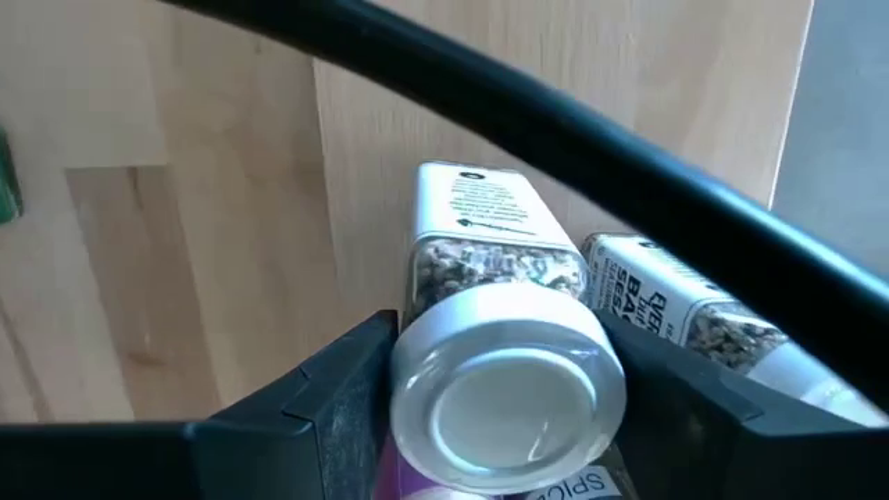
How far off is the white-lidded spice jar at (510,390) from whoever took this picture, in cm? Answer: approx. 8.1 centimetres
